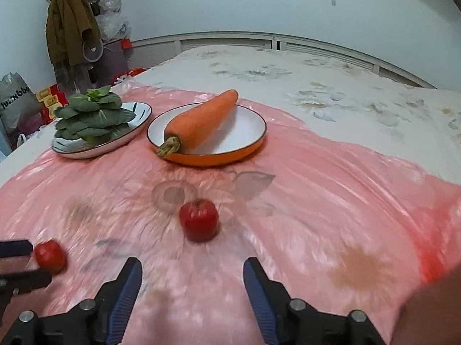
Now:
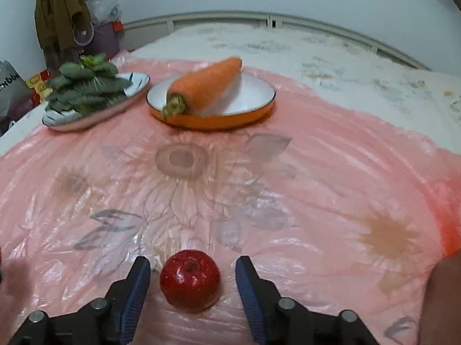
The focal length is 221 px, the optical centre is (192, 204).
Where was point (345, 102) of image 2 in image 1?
[335, 133]
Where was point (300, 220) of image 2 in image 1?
[271, 254]
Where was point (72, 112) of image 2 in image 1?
[80, 139]
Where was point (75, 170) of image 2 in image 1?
[82, 200]
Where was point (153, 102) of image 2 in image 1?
[153, 138]
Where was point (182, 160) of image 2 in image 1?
[175, 198]
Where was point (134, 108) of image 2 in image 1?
[137, 140]
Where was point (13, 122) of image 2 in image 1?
[22, 136]
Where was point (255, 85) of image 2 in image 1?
[249, 120]
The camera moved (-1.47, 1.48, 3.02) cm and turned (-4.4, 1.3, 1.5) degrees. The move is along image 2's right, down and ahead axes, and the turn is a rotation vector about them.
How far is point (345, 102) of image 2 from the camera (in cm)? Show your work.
In image 1: (335, 133)
Lens distortion: too large to triangulate
Depth ≈ 25.2 cm
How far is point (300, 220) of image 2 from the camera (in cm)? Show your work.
In image 1: (271, 254)
Lens distortion: too large to triangulate
Depth ≈ 14.4 cm
